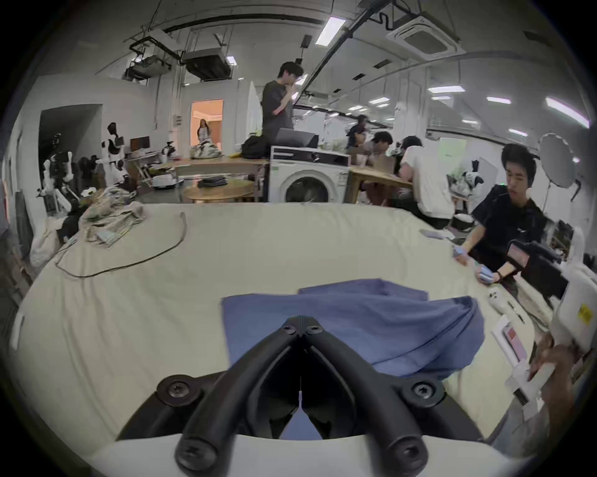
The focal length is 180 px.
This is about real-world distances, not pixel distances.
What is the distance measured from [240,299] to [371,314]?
27.1 centimetres

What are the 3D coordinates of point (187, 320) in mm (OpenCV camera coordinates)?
(-211, 156, 272)

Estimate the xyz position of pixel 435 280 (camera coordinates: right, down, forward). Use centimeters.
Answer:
(43.7, 13.2, 44.7)

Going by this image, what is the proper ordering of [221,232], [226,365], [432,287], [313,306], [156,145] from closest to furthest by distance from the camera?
[226,365] → [313,306] → [432,287] → [221,232] → [156,145]

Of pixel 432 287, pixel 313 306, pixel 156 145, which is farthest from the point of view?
pixel 156 145

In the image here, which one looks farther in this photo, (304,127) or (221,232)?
(304,127)

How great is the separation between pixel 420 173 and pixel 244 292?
149.0 centimetres

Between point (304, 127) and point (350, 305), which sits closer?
point (350, 305)

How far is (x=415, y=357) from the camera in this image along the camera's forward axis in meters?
0.242

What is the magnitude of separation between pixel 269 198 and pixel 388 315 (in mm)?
1156

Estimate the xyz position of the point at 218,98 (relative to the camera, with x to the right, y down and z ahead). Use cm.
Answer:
(-258.7, -453.6, 412.5)

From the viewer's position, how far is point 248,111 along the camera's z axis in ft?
15.127

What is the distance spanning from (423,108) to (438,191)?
6.200 meters

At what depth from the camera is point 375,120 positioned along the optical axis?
610.6 cm

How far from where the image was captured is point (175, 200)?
7.884 feet

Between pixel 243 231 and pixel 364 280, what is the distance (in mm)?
416

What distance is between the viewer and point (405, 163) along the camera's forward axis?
4.153 feet

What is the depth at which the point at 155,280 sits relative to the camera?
33.2cm

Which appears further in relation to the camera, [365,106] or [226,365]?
[365,106]

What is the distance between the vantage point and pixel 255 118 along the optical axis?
5243 mm

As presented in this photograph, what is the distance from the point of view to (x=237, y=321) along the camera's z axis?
0.293 metres

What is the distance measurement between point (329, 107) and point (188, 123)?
5505 millimetres

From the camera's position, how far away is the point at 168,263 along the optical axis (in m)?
0.396
